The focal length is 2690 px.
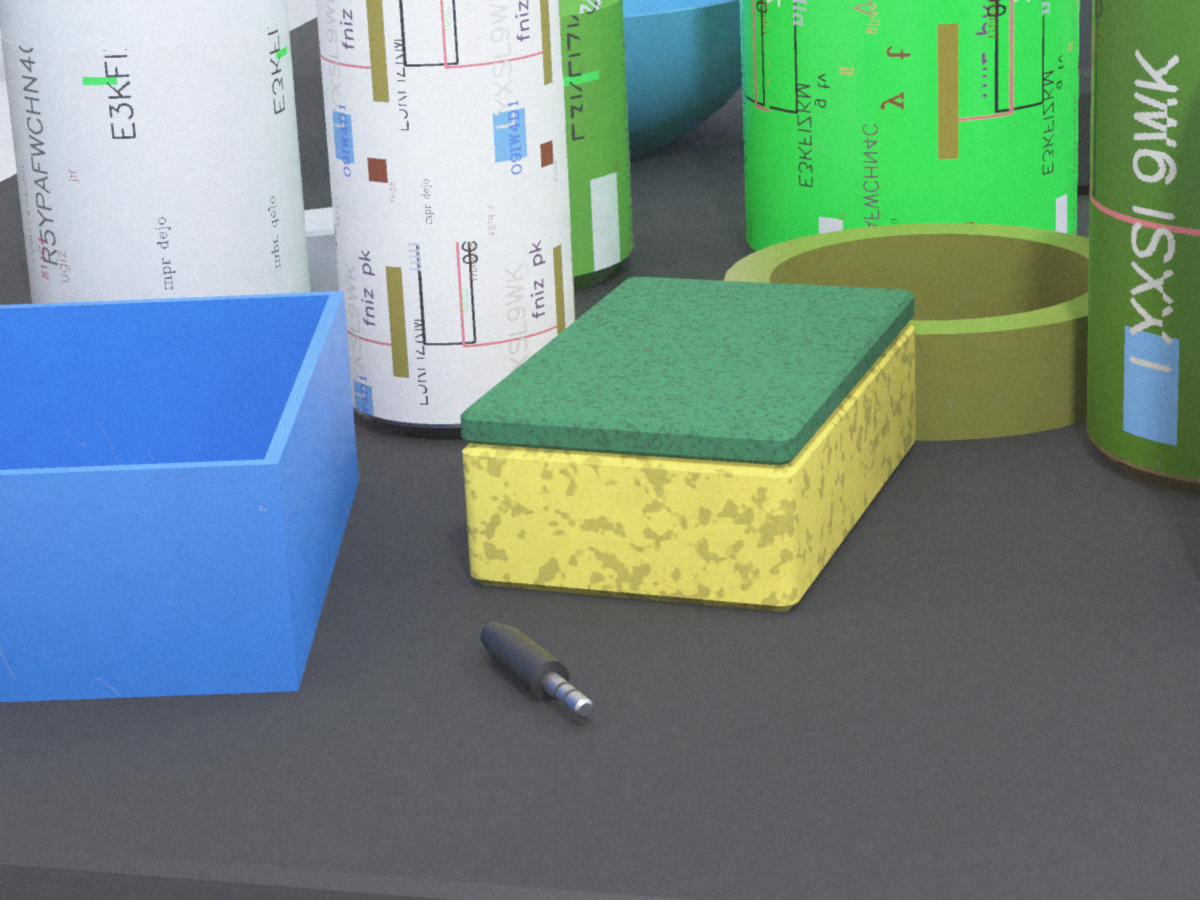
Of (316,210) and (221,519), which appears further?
(316,210)

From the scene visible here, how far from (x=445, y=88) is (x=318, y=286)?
0.135 m

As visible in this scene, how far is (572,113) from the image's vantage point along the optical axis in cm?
69.1

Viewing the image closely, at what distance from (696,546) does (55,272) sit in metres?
0.202

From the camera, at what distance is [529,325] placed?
0.593m

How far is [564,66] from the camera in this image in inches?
27.00

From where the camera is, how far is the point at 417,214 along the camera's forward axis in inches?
22.79

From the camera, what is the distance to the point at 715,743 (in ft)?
1.453

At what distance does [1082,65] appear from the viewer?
0.792 meters

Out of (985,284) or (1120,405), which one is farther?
(985,284)

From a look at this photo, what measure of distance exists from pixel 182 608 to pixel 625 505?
3.33 inches

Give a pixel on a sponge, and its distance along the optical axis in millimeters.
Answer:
(692, 442), 488 millimeters

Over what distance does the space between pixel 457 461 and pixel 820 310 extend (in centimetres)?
8.7

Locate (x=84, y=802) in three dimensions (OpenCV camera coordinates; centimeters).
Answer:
(-8.3, 5.7, 43.3)

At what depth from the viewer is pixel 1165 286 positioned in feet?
1.741

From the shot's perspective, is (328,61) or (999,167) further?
(999,167)

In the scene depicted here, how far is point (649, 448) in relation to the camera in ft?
1.611

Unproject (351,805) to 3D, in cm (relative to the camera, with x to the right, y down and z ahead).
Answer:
(-3.9, 5.6, 42.7)
